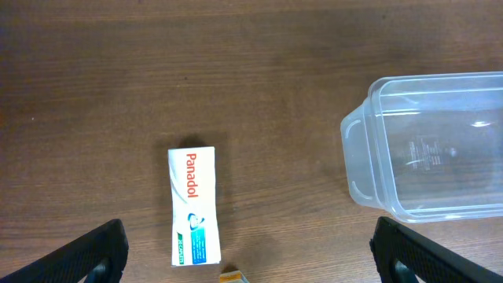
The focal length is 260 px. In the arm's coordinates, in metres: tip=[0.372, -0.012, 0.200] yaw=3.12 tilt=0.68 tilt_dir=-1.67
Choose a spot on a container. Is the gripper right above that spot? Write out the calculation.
Container: pixel (421, 132)
Spot straight below the gripper: (239, 209)
Error right in the picture: about 0.240 m
Error up in the picture: about 0.100 m
Picture right, in the arm's axes = (cos(yaw), sin(yaw)) = (cos(3.12), sin(3.12)) = (-1.000, 0.022)
Picture up, in the arm's axes = (-sin(yaw), cos(yaw)) = (-0.022, -1.000)
Move = error right * picture right + error up * picture up = 0.240 * (-1.000, 0.022) + 0.100 * (-0.022, -1.000) = (-0.242, -0.095) m
New position = tip + move = (0.372, -0.012) + (-0.242, -0.095) = (0.130, -0.107) m
Length of the move = sqrt((-0.242)^2 + (-0.095)^2) = 0.260 m
Lined up (within 0.02 m)? 0.260 >= 0.02, so no
